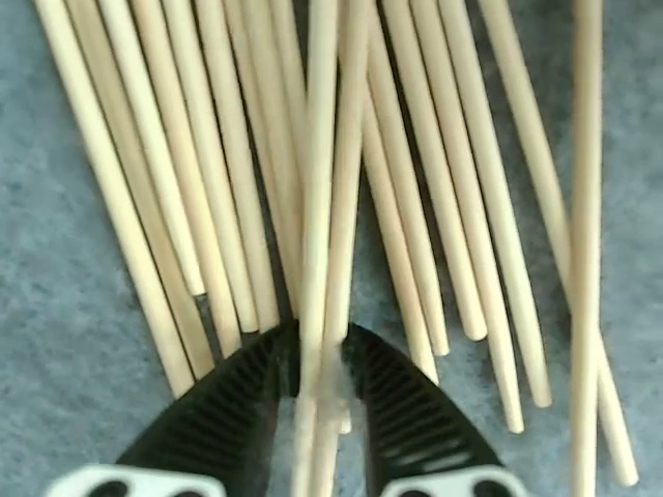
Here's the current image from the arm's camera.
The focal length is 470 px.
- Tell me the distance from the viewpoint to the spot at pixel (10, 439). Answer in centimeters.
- 12.2 centimeters.
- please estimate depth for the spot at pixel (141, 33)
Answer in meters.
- 0.105 meters.
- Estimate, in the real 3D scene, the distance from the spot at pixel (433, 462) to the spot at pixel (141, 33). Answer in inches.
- 4.2 inches.
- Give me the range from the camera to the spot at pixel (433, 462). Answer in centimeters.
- 8.1 centimeters.
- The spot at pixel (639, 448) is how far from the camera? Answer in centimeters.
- 13.5 centimeters.
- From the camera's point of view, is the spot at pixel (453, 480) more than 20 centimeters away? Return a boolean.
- False
